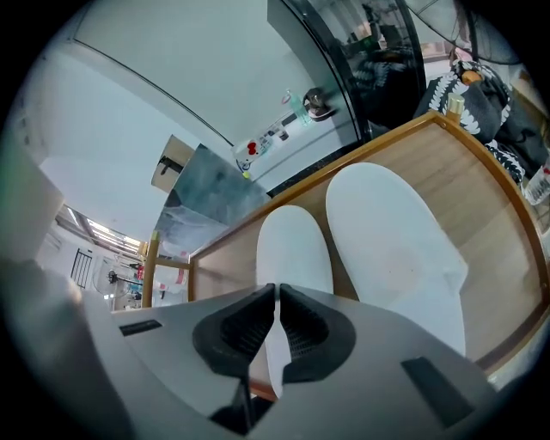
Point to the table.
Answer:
(493,215)

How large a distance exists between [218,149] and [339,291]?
108.6 centimetres

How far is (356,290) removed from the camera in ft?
0.378

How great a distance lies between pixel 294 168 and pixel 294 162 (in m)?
0.049

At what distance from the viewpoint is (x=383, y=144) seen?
0.427 feet

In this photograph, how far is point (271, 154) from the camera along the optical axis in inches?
36.62

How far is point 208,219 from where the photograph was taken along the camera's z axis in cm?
60.3

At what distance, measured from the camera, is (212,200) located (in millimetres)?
654

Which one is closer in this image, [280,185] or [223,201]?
[223,201]

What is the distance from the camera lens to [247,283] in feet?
0.666

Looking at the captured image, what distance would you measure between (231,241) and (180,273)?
1306 millimetres

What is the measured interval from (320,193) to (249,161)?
3.303ft

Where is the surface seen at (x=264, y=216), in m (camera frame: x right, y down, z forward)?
(-0.023, -0.007, 0.225)

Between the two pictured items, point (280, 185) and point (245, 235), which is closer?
point (245, 235)

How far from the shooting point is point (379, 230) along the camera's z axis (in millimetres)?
121

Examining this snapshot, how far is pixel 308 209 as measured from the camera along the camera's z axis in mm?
178

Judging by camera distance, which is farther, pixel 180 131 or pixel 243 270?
pixel 180 131

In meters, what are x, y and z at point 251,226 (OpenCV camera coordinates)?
(-0.048, 0.010, 0.238)
